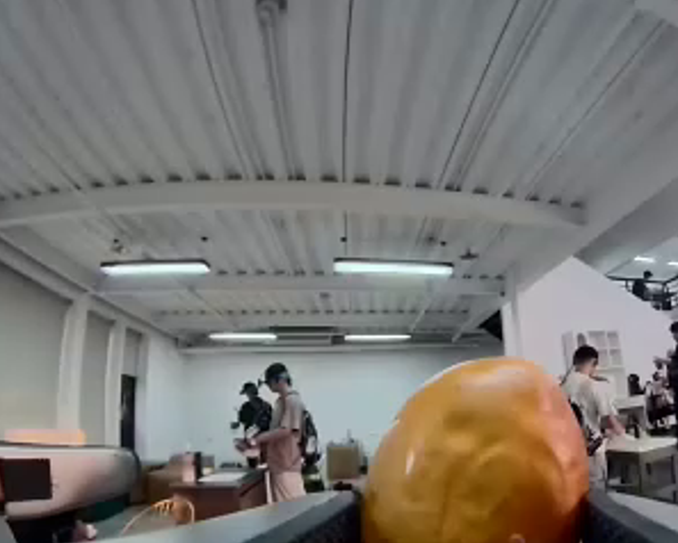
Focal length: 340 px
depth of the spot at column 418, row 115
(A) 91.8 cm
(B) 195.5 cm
B
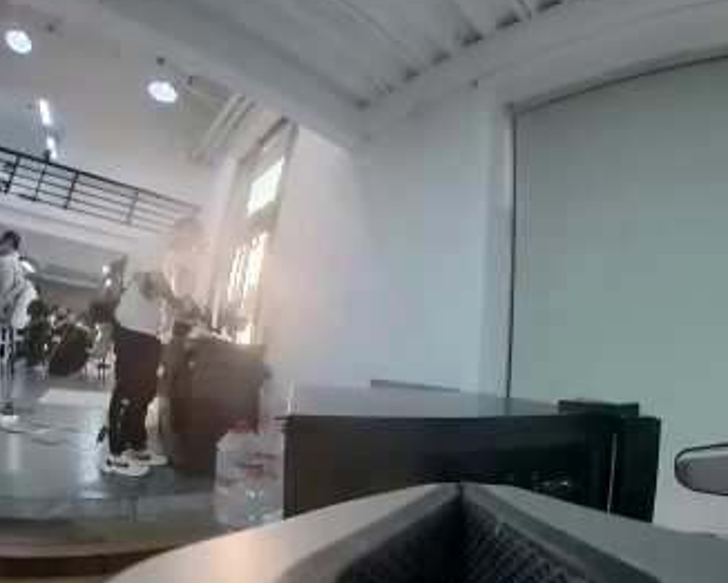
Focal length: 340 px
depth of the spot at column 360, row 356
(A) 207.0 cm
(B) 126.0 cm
A
